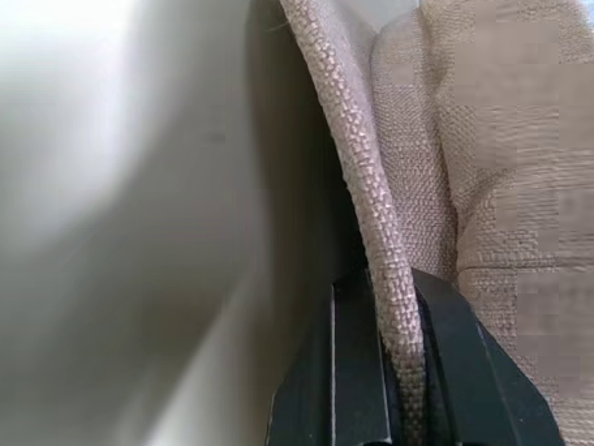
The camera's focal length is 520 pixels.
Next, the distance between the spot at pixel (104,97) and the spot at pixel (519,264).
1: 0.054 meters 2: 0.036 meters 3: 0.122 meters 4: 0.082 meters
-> 4
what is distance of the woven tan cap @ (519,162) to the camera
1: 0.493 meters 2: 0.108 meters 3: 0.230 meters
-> 2
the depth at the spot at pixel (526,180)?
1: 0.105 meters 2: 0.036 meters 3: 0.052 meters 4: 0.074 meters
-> 1
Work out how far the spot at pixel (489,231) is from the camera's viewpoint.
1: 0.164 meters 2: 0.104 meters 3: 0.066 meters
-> 2
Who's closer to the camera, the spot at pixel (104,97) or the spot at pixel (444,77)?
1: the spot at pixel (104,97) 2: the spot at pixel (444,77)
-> 1
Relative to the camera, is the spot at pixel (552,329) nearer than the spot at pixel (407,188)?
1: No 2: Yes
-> 2
